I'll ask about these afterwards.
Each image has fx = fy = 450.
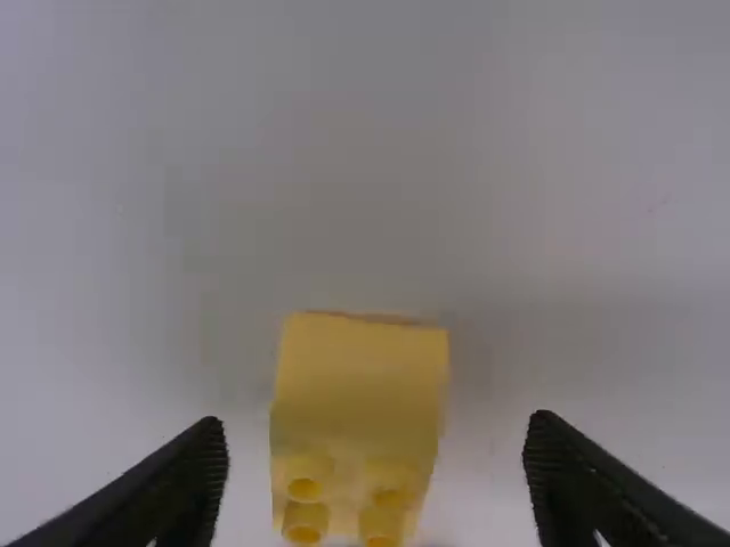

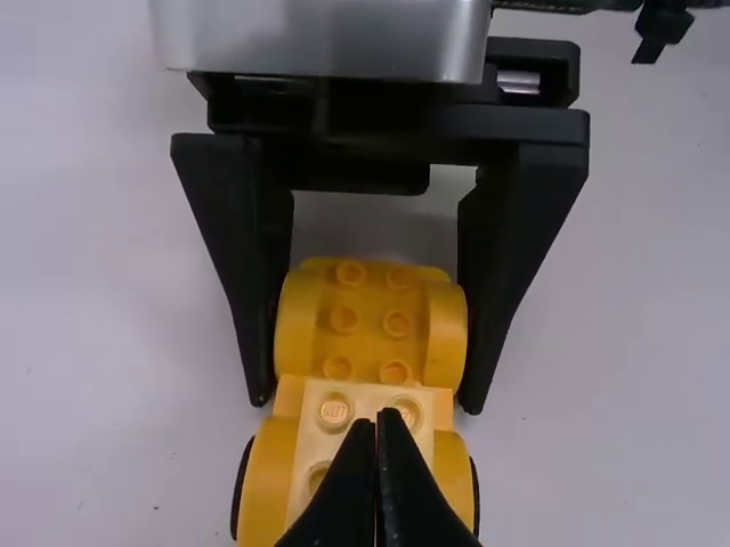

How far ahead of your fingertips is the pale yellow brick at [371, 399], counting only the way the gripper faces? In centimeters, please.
1.2 cm.
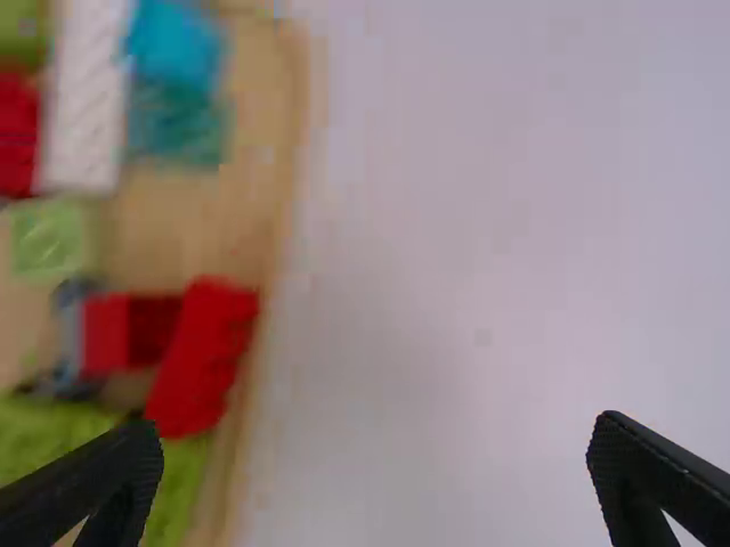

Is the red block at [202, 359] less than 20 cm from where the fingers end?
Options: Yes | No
Yes
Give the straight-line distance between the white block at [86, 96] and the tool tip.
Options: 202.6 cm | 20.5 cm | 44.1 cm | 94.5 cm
20.5 cm
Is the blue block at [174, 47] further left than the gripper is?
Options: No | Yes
Yes
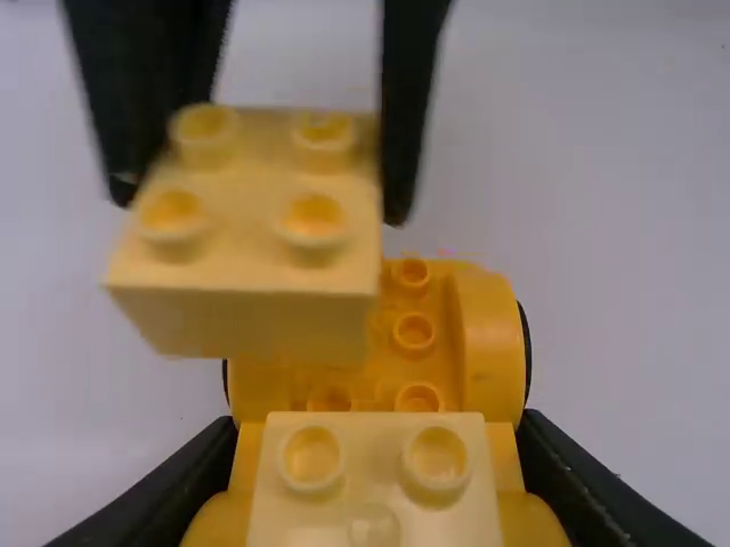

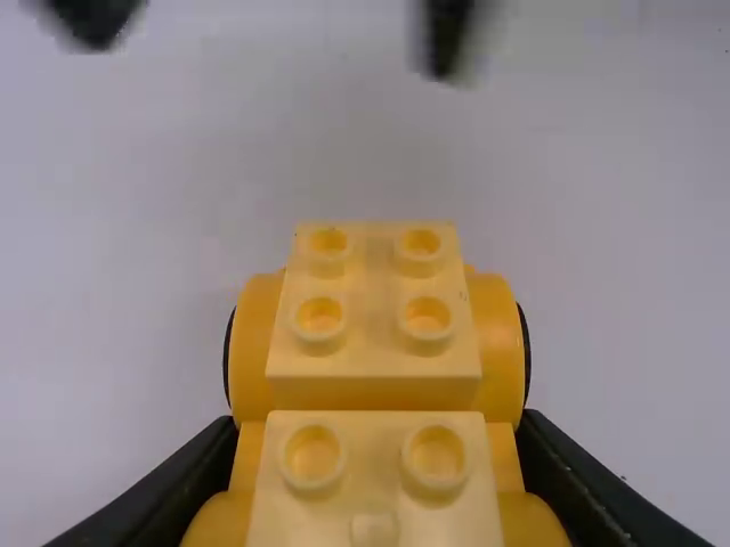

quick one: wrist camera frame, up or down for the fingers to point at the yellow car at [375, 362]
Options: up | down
up
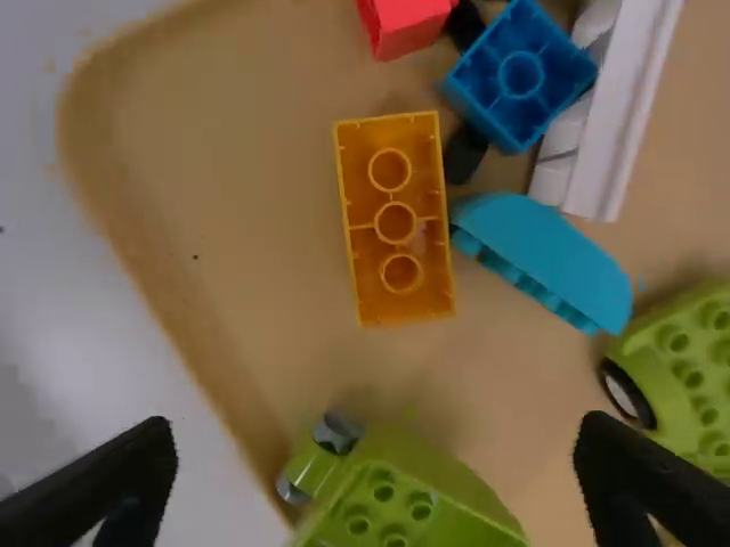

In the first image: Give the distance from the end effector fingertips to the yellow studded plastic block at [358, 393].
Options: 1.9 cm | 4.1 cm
1.9 cm
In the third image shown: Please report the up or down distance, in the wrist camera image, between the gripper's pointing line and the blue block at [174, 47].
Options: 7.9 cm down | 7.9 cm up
7.9 cm up
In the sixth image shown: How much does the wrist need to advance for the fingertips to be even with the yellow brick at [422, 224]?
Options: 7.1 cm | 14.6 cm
7.1 cm
